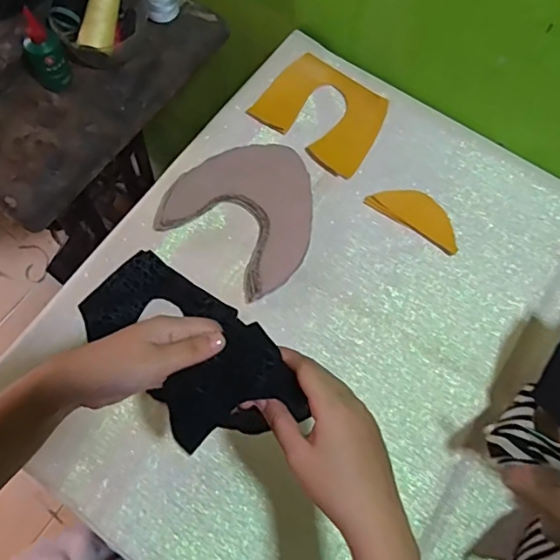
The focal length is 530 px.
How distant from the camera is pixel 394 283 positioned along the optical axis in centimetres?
60.6

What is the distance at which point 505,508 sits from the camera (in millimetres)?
547

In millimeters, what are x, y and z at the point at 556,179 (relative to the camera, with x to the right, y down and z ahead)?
(328, -122, 662)

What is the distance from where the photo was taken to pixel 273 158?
629mm

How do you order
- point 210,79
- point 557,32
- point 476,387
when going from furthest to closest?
point 210,79, point 476,387, point 557,32

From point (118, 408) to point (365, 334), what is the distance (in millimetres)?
270

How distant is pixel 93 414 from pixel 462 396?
0.38 meters

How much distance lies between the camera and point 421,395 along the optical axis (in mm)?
574

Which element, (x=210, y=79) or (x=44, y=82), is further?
(x=210, y=79)

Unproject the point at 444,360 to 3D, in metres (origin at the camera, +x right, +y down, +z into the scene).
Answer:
(0.170, 0.082, 0.588)

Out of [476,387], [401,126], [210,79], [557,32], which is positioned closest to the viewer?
[557,32]

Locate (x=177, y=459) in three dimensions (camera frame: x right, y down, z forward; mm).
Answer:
(-103, 176, 541)

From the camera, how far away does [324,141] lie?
65.2 centimetres

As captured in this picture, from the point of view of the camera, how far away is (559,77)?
1.790 ft

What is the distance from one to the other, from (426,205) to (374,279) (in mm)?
112

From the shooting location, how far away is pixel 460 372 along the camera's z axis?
1.923 ft

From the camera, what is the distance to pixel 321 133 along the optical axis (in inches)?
25.80

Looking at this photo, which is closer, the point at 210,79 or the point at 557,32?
the point at 557,32

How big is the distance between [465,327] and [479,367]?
0.137 ft

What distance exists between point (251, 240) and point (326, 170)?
128mm

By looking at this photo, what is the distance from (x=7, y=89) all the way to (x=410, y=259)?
53.9 cm

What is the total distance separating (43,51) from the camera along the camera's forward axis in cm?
58.5

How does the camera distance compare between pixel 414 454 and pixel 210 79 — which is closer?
pixel 414 454
